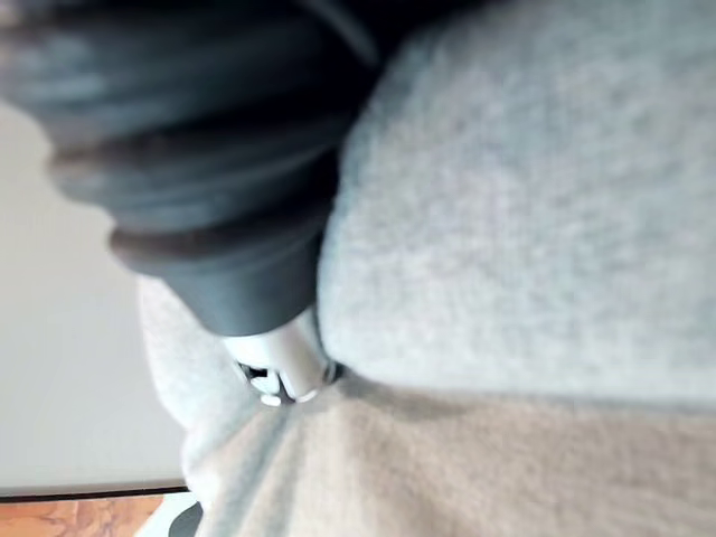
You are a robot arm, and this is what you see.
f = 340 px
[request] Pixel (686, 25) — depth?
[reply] That's 3.5 cm.
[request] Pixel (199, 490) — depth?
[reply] That's 9.2 cm.
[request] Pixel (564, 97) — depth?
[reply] That's 4.3 cm.
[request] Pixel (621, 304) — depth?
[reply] That's 4.4 cm.
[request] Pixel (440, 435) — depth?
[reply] That's 6.4 cm.
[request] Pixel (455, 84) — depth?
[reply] That's 5.3 cm.
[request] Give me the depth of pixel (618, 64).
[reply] Estimated at 4.0 cm.
